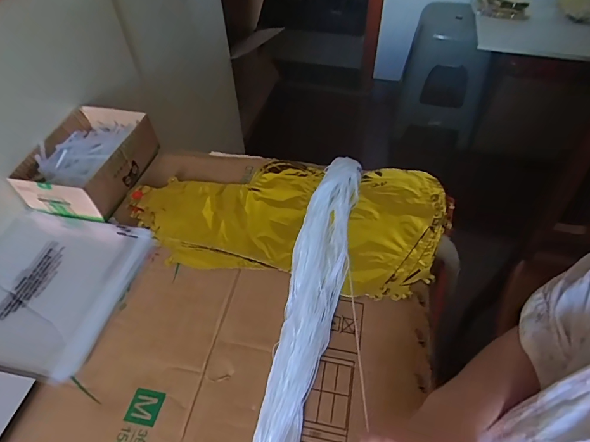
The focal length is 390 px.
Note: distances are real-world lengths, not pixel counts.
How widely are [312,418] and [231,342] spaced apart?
121 millimetres

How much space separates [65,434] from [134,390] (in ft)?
0.24

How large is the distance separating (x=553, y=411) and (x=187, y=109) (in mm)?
1322

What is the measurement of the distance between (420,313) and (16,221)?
0.59 metres

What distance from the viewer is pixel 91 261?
1.724 ft

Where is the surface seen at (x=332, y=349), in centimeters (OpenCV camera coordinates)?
(4.4, 14.9, 44.6)

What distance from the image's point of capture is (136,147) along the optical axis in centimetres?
62.0

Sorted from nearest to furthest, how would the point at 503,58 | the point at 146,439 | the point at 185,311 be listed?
the point at 146,439 → the point at 185,311 → the point at 503,58

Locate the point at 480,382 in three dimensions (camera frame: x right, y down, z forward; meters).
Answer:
(0.164, 0.142, 0.337)

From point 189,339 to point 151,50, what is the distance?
41.09 inches

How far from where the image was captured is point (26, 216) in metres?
0.59

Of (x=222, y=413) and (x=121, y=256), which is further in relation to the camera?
(x=121, y=256)

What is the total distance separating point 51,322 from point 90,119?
0.36 m

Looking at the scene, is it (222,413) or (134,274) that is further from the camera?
(134,274)

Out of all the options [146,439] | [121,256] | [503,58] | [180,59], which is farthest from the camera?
[503,58]

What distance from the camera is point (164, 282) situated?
19.91 inches

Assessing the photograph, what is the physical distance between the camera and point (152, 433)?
387 mm

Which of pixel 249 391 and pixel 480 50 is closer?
pixel 249 391

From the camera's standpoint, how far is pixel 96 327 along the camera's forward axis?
46.7cm

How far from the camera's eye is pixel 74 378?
1.395 feet

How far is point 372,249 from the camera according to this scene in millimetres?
536

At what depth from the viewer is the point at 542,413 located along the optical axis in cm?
27.5

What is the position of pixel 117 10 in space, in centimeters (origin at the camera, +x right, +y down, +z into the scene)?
(-32.9, -39.1, 72.3)
